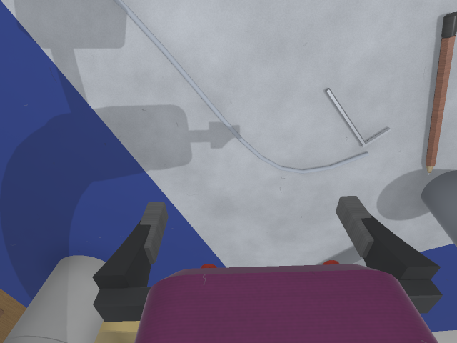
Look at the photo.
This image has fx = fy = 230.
Question: closest to fingertips? the mug located at [63, 306] / the hex key
Answer: the hex key

Question: Is the pencil beyond where the jaws end up after a 50 millimeters advance along their pointing direction? (yes/no)
Answer: yes

Question: Does the pencil appear on the left or right relative to the tool tip?
Answer: right

Question: Distance of the spot at pixel [389, 107] from the gripper fingertips (millimetres)?
Answer: 169 millimeters

